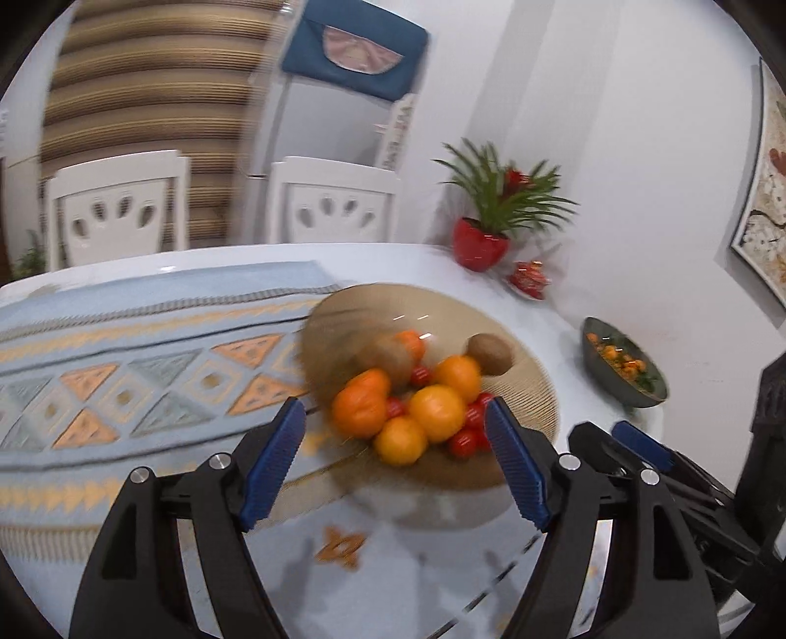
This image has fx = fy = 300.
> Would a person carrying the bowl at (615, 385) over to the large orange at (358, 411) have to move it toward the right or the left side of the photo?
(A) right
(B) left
(B) left
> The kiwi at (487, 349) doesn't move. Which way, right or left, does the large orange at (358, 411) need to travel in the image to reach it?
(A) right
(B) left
(A) right
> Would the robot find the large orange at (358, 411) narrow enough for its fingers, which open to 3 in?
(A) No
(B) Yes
(B) Yes
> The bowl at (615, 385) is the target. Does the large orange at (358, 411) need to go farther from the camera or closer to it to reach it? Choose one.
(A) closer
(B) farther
(B) farther
